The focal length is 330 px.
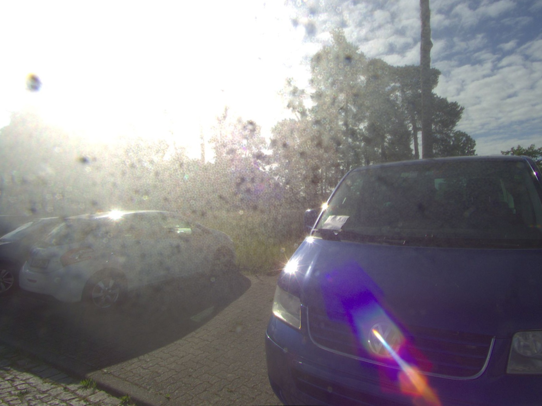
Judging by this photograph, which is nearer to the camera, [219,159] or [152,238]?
[152,238]

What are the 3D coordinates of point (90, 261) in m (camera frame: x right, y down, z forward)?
(-2.62, 0.83, 4.98)

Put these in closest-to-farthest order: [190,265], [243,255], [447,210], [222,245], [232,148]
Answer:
[447,210] < [190,265] < [222,245] < [243,255] < [232,148]

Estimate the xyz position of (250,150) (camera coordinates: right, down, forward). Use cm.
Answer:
(-364, -908, 6033)

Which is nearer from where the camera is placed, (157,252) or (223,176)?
(157,252)

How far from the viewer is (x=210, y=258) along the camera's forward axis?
686cm

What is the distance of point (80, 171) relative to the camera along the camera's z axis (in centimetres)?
2353

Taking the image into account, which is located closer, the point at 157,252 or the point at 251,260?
the point at 157,252

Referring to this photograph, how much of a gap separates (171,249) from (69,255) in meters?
1.61

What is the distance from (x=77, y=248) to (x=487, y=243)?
5137 mm

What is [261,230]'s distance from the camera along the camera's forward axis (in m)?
11.2

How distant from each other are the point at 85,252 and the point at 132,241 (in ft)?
2.39

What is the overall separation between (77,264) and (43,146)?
19.4 meters

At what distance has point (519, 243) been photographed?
1929mm

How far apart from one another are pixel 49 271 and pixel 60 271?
0.91 feet

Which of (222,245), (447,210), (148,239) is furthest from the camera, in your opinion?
(222,245)

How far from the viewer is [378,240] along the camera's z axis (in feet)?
7.27

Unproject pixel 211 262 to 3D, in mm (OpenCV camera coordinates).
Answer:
(-1228, 1169, 6889)

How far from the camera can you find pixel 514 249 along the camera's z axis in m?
1.85

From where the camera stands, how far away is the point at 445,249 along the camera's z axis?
203cm

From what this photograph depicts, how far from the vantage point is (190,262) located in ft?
21.1

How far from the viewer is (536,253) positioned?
5.74 feet

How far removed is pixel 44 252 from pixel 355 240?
186 inches
